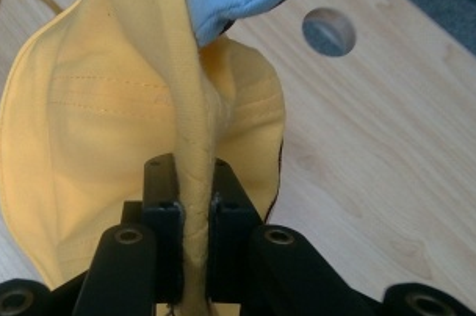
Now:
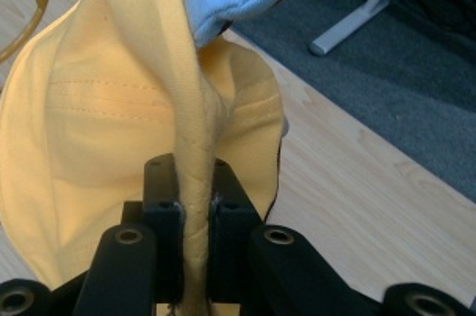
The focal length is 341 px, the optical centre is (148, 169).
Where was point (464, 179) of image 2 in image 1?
out of view
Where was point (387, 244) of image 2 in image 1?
[463, 193]
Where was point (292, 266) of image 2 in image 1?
on the gripper
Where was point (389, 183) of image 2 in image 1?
[475, 117]
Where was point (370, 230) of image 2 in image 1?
[444, 175]
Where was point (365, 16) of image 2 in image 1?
out of view
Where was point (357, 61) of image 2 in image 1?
out of view
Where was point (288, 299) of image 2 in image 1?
on the gripper
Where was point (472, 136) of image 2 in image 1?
out of view
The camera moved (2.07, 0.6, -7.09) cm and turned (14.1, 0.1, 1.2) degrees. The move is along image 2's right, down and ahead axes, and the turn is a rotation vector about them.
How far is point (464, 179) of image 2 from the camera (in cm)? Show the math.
In image 1: out of view, so can't triangulate
Depth ≈ 110.6 cm
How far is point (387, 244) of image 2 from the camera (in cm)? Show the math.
In image 1: (463, 193)
Lens distortion: small
Corrected for the turn = (463, 193) rotated by (-14.1, -0.1, -1.2) degrees = (478, 273)
Shift in x = 478 - 387 = 91 px
Pixels from centre = 478 - 148 = 330 px
Depth = (focal length * move right - pixels from centre * move ahead) / shift = (341 * 2.07 - 330 * (-7.09)) / 91 = (705.87 - (-2339.7)) / 91 = 3045.57 / 91 = 33.5 cm
